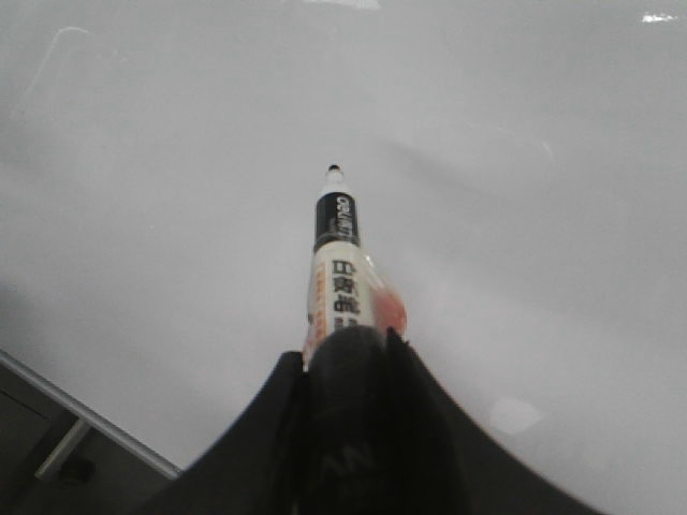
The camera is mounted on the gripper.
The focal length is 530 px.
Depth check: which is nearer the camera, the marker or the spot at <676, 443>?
I'd say the marker.

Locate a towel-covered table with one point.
The camera can't see the towel-covered table from here.

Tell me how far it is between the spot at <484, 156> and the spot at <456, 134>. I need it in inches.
Somewhere around 0.8 inches.

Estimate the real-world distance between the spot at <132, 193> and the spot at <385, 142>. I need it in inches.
approx 7.5 inches

